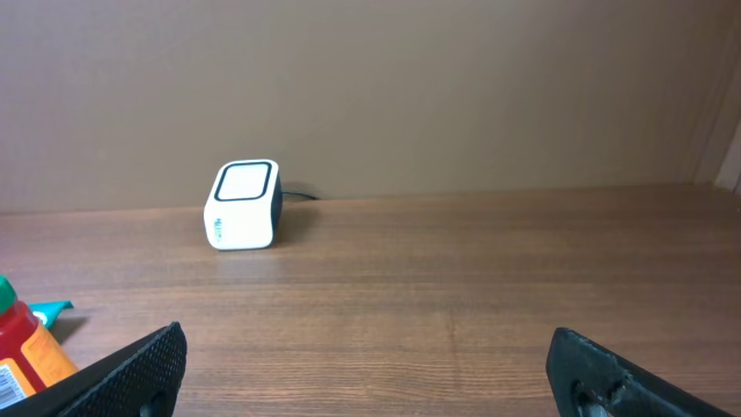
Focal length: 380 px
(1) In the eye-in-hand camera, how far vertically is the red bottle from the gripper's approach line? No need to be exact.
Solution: down 9 cm
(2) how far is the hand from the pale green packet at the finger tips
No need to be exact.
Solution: 43 cm
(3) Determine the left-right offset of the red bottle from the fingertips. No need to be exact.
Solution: left 18 cm
